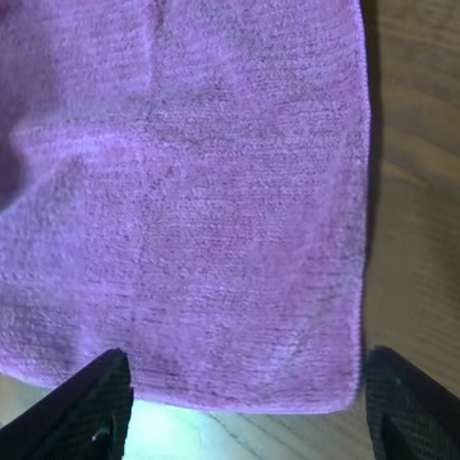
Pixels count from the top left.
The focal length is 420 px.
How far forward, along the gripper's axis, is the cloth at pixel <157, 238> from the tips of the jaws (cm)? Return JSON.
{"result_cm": 16.1}

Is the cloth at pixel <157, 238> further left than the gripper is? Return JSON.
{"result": true}

